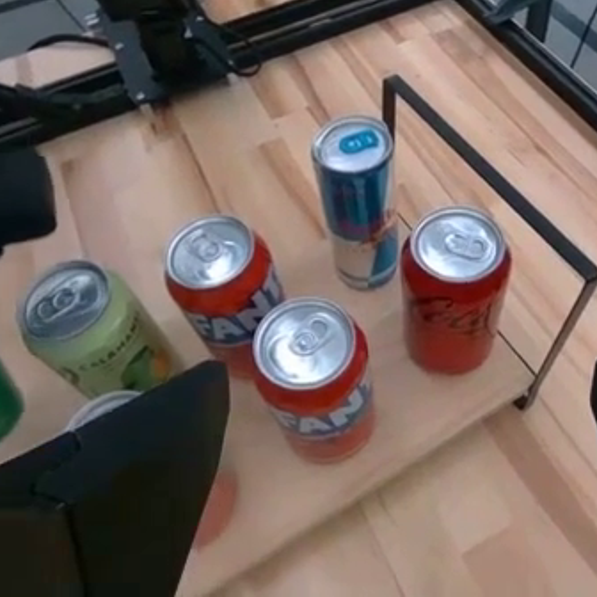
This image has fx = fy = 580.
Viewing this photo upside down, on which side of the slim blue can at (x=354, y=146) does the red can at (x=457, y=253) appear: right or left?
left

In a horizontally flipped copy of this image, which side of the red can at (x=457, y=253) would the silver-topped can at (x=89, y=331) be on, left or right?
right

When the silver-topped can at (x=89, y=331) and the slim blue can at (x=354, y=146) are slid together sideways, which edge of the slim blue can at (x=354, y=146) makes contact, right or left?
left

